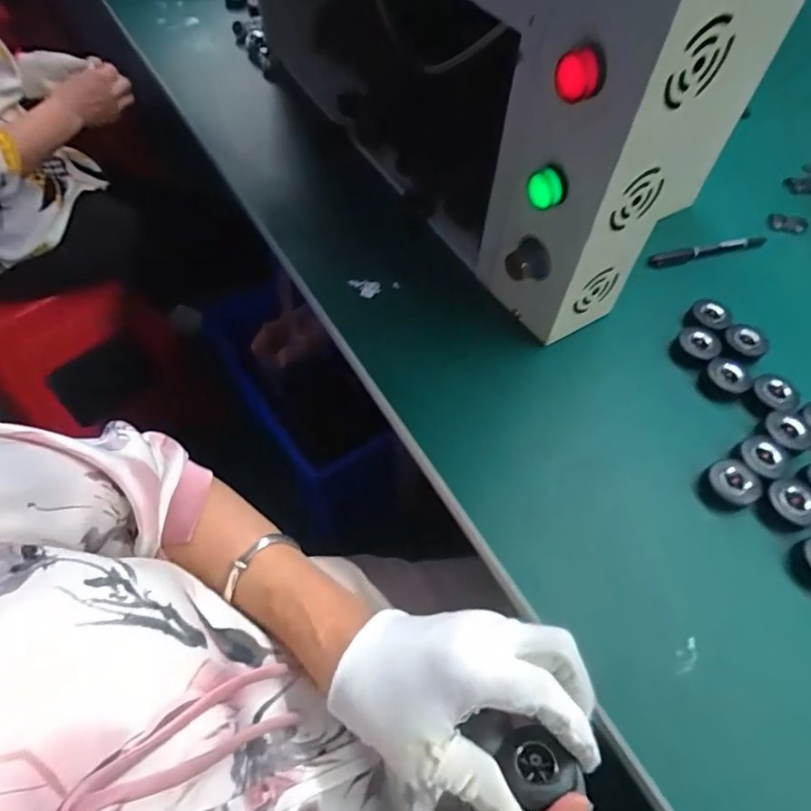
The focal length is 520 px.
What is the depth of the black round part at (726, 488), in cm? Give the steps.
Edges: (698, 485), (762, 485)
True size across the view ≈ 5.1 cm
Apparent size = 762 - 698 = 64 px
Distance from the camera = focal length * true size / apparent size = 520 * 5.1 / 64 = 41.4 cm
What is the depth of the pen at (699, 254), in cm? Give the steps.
Edges: (647, 264), (766, 238)
True size across the view ≈ 13.3 cm
Apparent size = sqrt((766 - 647)^2 + (264 - 238)^2) = 122 px
Distance from the camera = focal length * true size / apparent size = 520 * 13.3 / 122 = 56.7 cm
